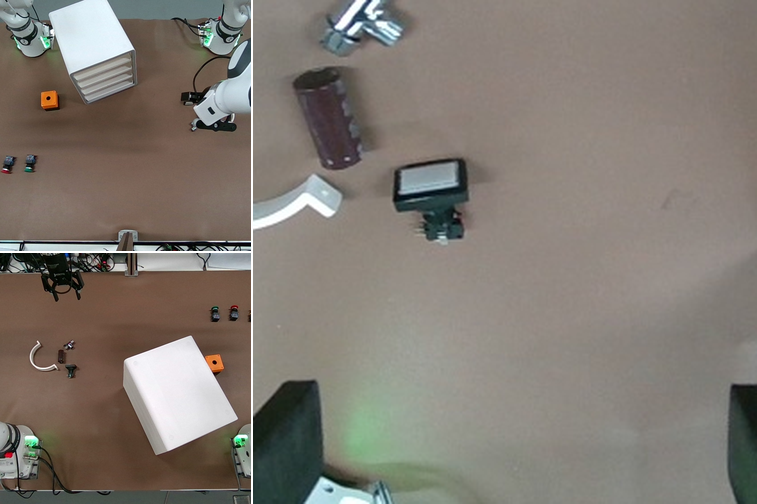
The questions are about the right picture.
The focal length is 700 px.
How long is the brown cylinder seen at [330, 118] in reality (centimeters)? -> 6.6
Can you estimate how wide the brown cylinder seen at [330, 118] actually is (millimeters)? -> 29
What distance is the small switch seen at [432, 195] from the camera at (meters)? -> 0.467
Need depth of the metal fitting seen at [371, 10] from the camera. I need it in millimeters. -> 407
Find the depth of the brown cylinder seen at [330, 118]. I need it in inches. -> 17.1
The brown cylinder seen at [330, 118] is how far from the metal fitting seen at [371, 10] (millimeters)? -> 76
